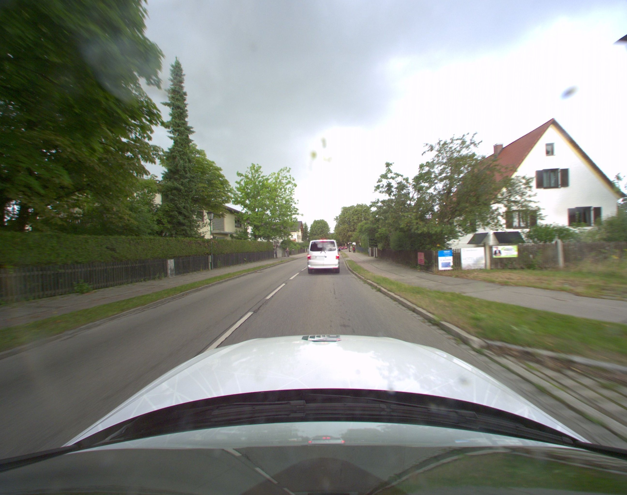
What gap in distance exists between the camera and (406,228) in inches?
487

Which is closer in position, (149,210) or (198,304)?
(198,304)

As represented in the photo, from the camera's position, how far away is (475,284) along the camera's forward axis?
772cm

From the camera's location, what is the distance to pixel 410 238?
13.8 meters

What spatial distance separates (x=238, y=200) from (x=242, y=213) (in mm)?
1763

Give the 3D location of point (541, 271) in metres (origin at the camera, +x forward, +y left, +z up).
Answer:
(8.77, -8.37, -0.95)

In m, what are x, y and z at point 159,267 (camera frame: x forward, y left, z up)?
(12.35, 8.36, -1.11)

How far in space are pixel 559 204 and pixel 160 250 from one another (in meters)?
25.5

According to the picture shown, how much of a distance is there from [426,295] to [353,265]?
34.6 ft

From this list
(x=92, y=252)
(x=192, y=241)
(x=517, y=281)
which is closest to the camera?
(x=517, y=281)

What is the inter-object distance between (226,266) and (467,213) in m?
17.0

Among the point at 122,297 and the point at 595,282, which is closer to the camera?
the point at 595,282

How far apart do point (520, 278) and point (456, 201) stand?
17.2ft

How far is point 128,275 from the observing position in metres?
10.6

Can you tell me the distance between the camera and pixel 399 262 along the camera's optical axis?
54.0ft

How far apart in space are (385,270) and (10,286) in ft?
45.5

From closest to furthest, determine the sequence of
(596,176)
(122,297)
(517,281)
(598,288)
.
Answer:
(598,288) → (517,281) → (122,297) → (596,176)

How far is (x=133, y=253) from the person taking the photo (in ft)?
35.1

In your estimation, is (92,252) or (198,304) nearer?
(198,304)

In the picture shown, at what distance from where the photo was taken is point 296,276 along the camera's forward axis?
40.6 feet

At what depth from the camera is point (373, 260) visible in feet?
71.1

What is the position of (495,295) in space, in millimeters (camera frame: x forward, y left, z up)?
(6066, -4592, -1257)

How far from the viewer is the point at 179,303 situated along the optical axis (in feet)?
23.4
